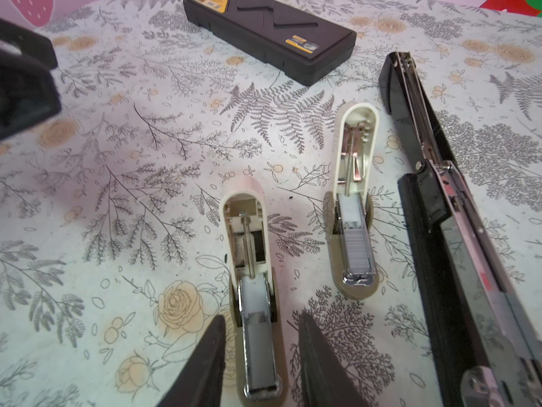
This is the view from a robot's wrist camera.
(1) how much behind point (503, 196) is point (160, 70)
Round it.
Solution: 9 cm
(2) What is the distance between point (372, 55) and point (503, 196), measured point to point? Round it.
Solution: 20 cm
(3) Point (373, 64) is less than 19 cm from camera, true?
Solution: No
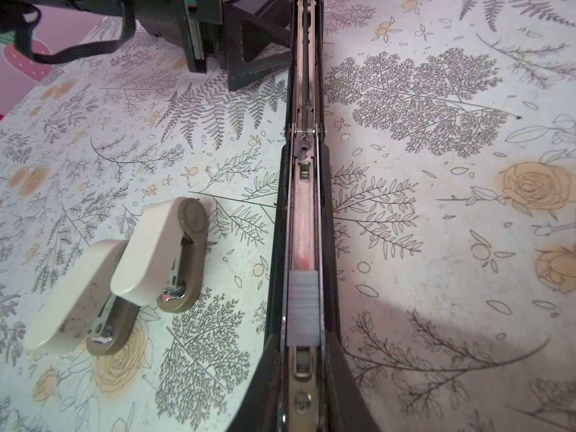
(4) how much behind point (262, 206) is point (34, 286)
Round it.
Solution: 5 cm
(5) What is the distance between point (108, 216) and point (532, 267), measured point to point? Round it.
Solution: 29 cm
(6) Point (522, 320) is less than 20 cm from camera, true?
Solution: Yes
